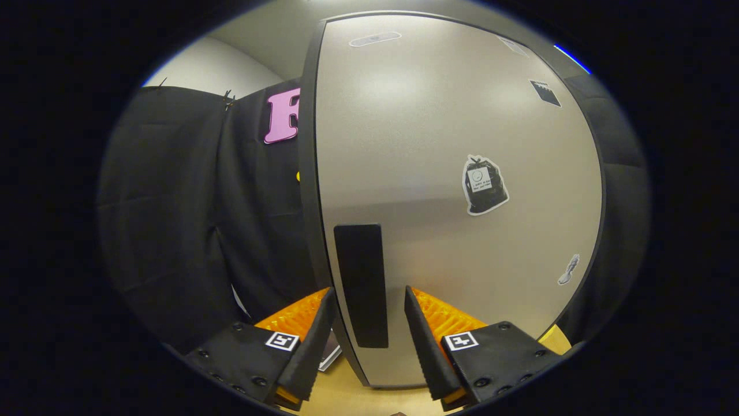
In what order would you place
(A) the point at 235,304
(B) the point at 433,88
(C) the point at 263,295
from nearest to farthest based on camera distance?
1. (B) the point at 433,88
2. (A) the point at 235,304
3. (C) the point at 263,295

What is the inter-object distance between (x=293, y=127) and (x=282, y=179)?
31.4 cm

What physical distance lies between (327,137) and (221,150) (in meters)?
1.14

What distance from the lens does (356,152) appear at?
0.463 feet

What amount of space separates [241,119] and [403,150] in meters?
1.23

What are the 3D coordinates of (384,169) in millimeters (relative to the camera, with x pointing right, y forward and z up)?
(12, 142, 39)

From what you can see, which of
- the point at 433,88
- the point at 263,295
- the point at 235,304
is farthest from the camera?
the point at 263,295

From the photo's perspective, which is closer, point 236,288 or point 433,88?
point 433,88

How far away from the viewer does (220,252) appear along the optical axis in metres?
0.74

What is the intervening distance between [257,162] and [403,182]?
3.174ft

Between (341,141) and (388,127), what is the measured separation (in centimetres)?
4.1

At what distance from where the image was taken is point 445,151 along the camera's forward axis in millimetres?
138

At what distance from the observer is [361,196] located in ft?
0.47

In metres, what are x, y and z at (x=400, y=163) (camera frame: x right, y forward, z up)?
(0.025, 0.141, 0.044)

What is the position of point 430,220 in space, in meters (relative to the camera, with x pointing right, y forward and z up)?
(0.050, 0.145, -0.008)

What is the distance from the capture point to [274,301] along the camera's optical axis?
2.856ft

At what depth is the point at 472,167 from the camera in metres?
0.14

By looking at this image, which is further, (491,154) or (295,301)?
(295,301)

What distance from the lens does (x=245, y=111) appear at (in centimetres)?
79.8

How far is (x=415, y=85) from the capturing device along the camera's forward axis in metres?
0.13

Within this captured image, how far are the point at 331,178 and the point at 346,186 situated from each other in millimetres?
15

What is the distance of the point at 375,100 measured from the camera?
0.13 m

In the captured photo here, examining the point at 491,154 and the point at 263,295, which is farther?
the point at 263,295
